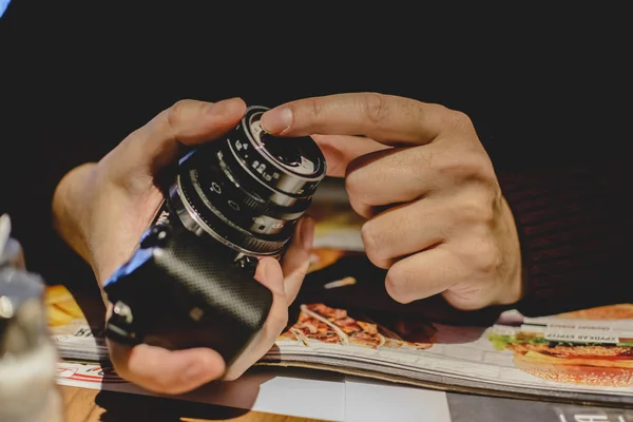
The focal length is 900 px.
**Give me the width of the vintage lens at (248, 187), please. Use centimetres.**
About 6.0 cm

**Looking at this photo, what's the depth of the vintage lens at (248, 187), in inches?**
About 16.0 in

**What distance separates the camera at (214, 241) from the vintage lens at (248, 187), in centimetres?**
About 3.0 cm

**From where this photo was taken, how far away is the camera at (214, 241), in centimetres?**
About 41.2 cm

